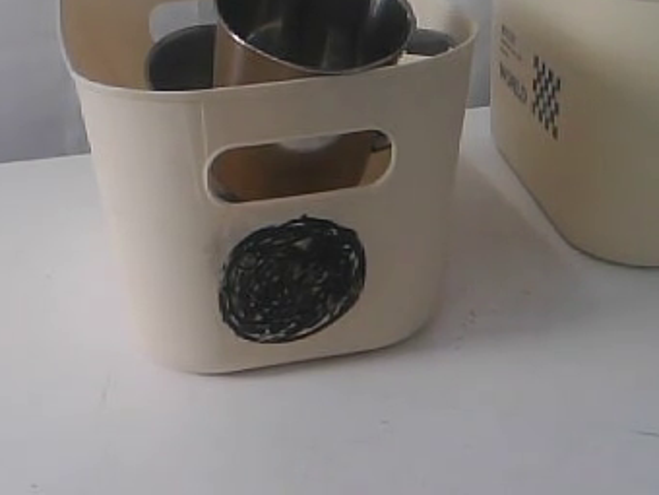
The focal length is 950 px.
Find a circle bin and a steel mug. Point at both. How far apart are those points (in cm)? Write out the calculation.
Circle bin: pixel (274, 214), depth ≈ 44.3 cm
Steel mug: pixel (311, 12), depth ≈ 54.7 cm
Offset in the image plane ≈ 13.2 cm
Depth offset = 54.7 − 44.3 = 10.4 cm
Total distance = √(offset in the image plane² + depth offset²) = √(13.2² + 10.4²) = 16.8 cm
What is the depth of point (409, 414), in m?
0.466
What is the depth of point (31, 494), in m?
0.437
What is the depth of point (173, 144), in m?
0.417
